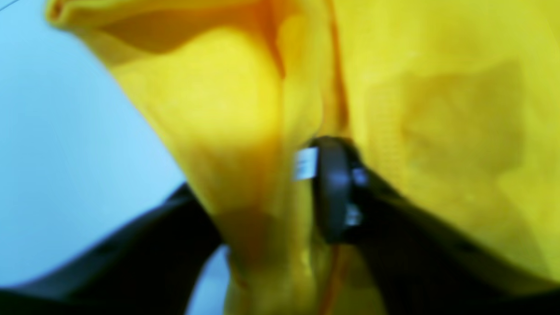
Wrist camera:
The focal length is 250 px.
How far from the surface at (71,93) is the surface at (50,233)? 11.9 cm
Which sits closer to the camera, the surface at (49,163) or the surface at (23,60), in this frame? the surface at (23,60)
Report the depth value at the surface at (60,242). 18.9 cm
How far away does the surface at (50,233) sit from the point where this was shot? 18.9 cm
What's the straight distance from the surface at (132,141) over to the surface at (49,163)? 7.1 cm
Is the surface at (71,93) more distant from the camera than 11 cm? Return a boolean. true
